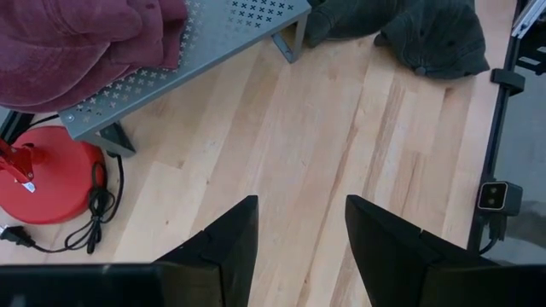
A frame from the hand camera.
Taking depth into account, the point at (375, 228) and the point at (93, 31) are 288mm apart.
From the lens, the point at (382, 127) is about 468mm away.
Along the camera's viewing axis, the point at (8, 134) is 420mm out.
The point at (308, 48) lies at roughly 488mm from the camera.
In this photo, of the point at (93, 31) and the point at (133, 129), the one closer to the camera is the point at (93, 31).
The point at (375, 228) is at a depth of 79mm.
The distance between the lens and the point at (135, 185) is 431mm.
